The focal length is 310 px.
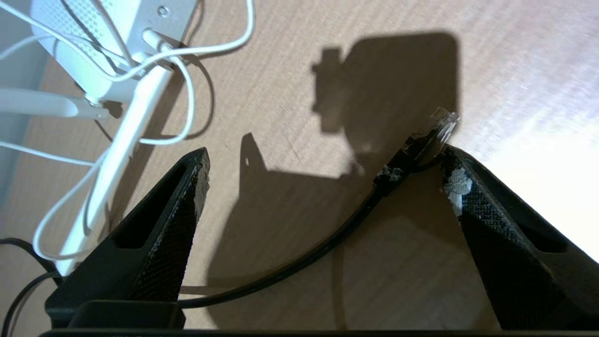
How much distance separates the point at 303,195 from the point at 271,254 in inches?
1.58

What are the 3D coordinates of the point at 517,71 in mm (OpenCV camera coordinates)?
(81, -38, 113)

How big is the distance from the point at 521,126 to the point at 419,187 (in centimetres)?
4.3

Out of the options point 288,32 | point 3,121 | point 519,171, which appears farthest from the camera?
point 3,121

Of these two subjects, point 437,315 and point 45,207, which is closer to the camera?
point 437,315

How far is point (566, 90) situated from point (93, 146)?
317 millimetres

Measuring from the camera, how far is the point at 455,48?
123 mm

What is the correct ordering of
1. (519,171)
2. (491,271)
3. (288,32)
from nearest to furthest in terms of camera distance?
(491,271), (519,171), (288,32)

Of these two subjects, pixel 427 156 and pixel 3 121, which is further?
pixel 3 121

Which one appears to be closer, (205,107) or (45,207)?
(205,107)

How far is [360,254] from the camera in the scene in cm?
14.6

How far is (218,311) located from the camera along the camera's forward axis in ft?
0.624

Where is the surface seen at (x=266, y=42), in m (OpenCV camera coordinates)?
(-0.019, -0.073, 0.170)

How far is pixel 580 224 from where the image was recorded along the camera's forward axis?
0.106 m

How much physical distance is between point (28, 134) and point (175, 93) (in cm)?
22.9

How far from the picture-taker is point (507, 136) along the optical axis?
115 mm

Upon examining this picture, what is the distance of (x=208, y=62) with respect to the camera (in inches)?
7.60

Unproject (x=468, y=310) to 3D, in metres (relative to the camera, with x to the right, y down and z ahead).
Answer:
(0.069, 0.057, 0.124)

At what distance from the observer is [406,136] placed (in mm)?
134

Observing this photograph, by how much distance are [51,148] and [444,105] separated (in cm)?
35.4

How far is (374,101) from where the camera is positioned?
0.140 metres

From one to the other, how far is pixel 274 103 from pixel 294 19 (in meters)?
0.045

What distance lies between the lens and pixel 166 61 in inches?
7.91
